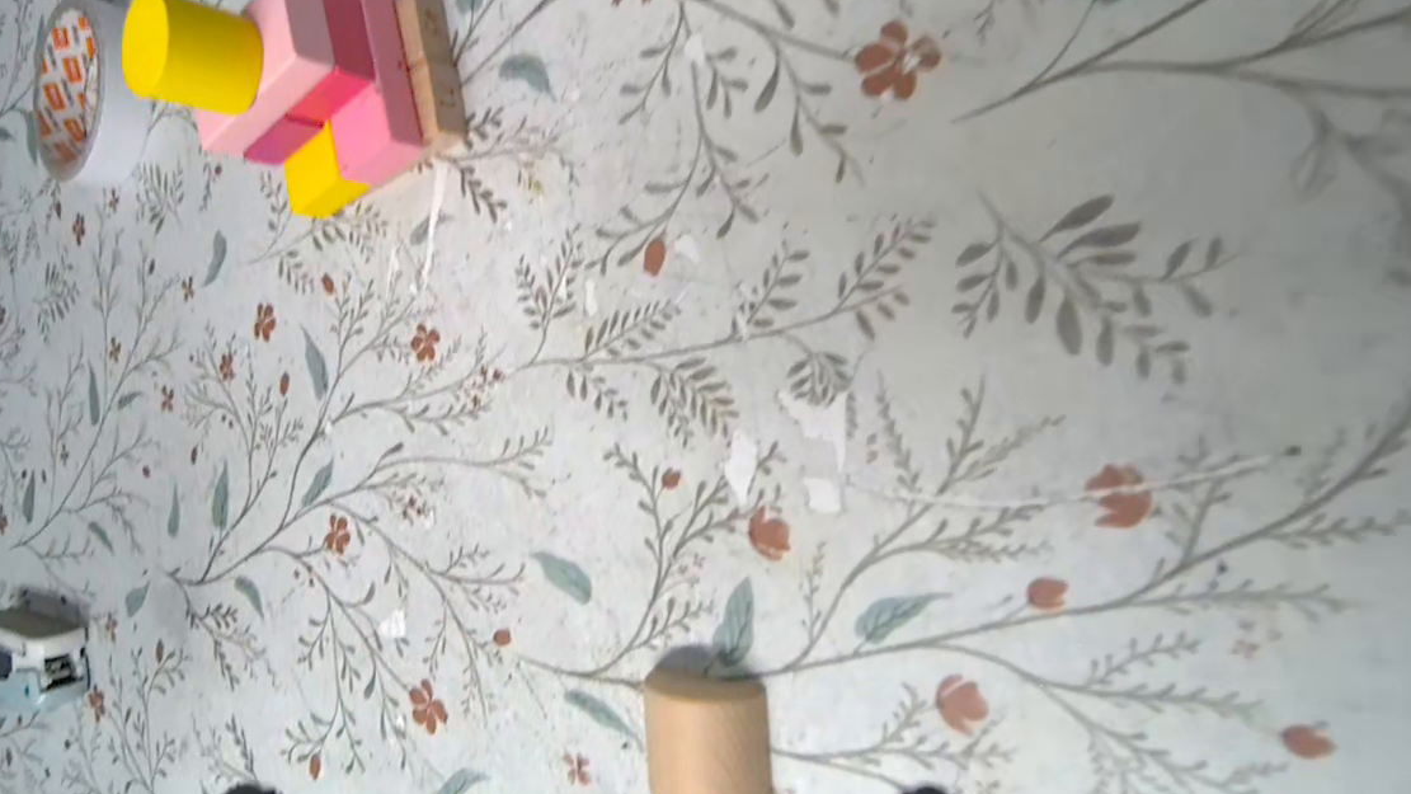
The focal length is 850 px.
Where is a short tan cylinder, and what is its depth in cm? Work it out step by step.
Pixel: (710, 762)
Edges: (647, 747), (769, 740)
Apparent span = sqrt((769 - 647)^2 + (747 - 740)^2) = 122 px
Actual span: about 3.2 cm
Distance from the camera = focal length * actual span / apparent span = 850 * 3.2 / 122 = 22.3 cm
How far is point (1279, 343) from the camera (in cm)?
16.2
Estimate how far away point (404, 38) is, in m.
0.29
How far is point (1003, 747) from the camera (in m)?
0.19
